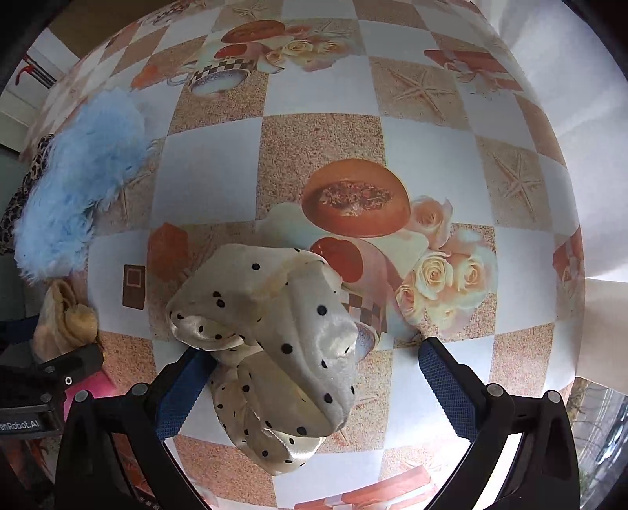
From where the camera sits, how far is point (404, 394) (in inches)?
4.22

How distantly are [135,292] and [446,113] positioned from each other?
0.713 feet

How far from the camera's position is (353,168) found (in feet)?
0.369

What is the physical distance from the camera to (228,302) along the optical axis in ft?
0.263

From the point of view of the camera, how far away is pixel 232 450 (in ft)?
0.348

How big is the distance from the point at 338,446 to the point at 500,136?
0.723 ft

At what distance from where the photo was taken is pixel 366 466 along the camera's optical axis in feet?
0.344

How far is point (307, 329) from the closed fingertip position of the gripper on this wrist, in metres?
0.062

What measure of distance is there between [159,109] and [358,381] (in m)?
0.212

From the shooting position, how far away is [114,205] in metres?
0.113

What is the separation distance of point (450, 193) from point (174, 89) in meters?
0.197

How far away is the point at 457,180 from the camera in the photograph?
0.367ft

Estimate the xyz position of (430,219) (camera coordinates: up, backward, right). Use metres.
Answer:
(0.024, -0.111, 0.057)

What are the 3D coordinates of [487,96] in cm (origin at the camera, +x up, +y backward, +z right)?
(13.0, -11.3, 12.9)

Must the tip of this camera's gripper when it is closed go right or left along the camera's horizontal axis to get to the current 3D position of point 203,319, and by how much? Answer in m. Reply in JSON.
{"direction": "left", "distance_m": 0.045}

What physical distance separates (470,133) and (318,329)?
0.147 m

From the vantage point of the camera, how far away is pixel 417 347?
10.9cm

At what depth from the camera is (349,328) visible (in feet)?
0.256

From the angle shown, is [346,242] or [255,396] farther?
[346,242]

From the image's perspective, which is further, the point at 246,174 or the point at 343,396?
the point at 246,174

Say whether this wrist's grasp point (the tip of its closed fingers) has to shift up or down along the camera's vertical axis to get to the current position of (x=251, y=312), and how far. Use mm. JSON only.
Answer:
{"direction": "up", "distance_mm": 22}

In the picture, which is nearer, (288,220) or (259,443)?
(259,443)

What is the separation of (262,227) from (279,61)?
11.9 centimetres

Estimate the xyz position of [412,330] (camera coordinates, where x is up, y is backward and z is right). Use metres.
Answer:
(-0.031, -0.109, 0.047)

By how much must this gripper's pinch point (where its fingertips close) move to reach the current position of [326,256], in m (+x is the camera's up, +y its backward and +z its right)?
(0.042, 0.019, 0.003)
